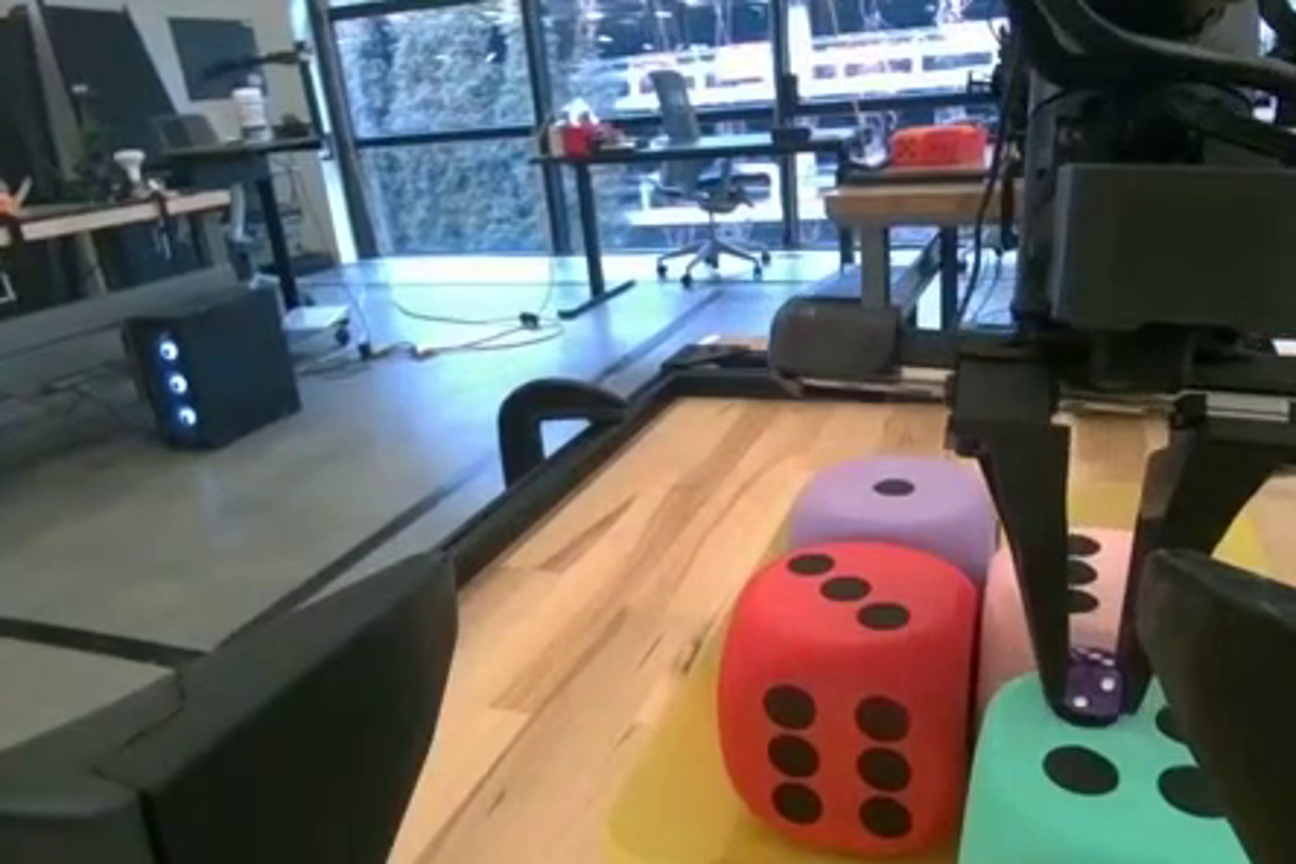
Scanning this photo from bottom to top, which of the purple die at [912, 503] or the dice at [1101, 847] do you reach last?
Answer: the purple die
Sweeping the gripper from the image's right edge toward its left edge, which object does it meet first, the pink die at [1101, 547] or the red die at [847, 652]?
Answer: the pink die
Bucketing x into two bins where bin 0 is the left half, which does the purple die at [912, 503] fall in, column 0 or column 1?
Answer: column 1
From the camera's view, is it untrue that the pink die at [1101, 547] is not to the left of the red die at [847, 652]?
Answer: no
